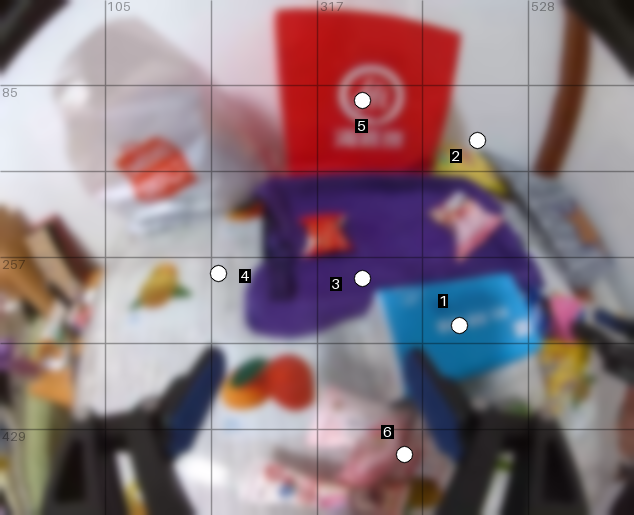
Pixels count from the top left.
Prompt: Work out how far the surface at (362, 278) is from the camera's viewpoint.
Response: 278 millimetres

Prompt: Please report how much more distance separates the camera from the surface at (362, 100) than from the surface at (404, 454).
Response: 141 millimetres

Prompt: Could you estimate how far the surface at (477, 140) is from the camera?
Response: 465 millimetres

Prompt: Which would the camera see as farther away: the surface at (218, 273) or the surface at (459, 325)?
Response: the surface at (218, 273)

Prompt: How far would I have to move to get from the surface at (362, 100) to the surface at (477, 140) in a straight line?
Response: 358 millimetres

